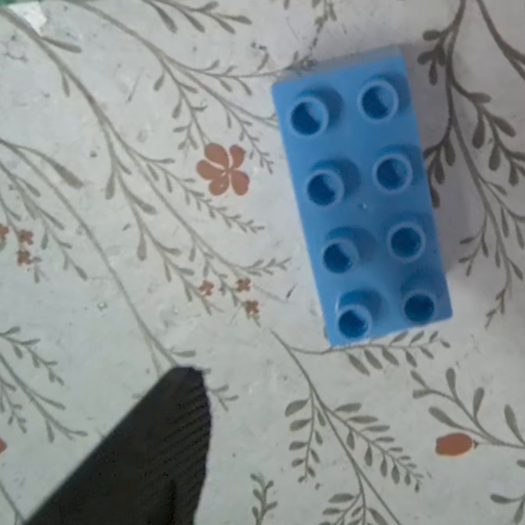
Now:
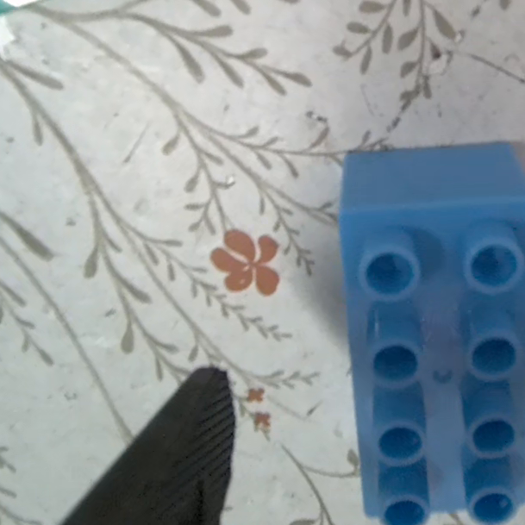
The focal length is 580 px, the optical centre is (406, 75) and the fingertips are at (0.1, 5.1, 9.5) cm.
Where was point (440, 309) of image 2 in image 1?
[349, 146]
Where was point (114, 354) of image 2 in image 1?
[132, 263]
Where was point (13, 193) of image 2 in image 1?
[51, 137]
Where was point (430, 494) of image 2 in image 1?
[371, 309]
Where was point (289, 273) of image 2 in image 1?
[256, 174]
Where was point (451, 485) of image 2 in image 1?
[388, 299]
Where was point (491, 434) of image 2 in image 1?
[404, 240]
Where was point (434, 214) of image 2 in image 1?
[333, 78]
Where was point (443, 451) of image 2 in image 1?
[376, 268]
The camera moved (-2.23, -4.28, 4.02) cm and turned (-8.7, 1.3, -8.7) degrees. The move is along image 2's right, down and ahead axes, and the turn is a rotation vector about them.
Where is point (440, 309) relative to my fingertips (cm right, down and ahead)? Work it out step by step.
In image 1: (349, 146)
Lens distortion: small
Corrected for the turn = (349, 146) rotated by (8.7, -1.3, 8.7) degrees = (333, 48)
Shift in y = 48 - 309 = -261 px
Pixels from centre = 48 - 75 = -27 px
Depth = (focal length * move down - pixels from centre * move ahead) / shift = (580 * (-4.28) - (-27) * 4.02) / (-261) = (-2482.4 - (-108.54)) / (-261) = -2373.86 / (-261) = 9.1 cm
Right of the camera ≈ 0.5 cm
Down from the camera ≈ 3.4 cm
Offset = (right, down, depth) - fingertips = (0.5, 3.4, 9.1) - (0.1, 5.1, 9.5) = (0.4, -1.7, -0.4) cm
Would closing now pinch that exact spot? maybe
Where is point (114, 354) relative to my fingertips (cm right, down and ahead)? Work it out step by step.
In image 1: (132, 263)
Lens distortion: small
Corrected for the turn = (132, 263) rotated by (8.7, -1.3, 8.7) degrees = (106, 128)
Shift in y = 128 - 354 = -226 px
Pixels from centre = 128 - 75 = 53 px
Depth = (focal length * move down - pixels from centre * move ahead) / shift = (580 * (-4.28) - 53 * 4.02) / (-226) = (-2482.4 - 213.06) / (-226) = -2695.46 / (-226) = 11.9 cm
Right of the camera ≈ -6.0 cm
Down from the camera ≈ 5.4 cm
Offset = (right, down, depth) - fingertips = (-6.0, 5.4, 11.9) - (0.1, 5.1, 9.5) = (-6.1, 0.3, 2.4) cm
Would closing now pinch that exact spot? no
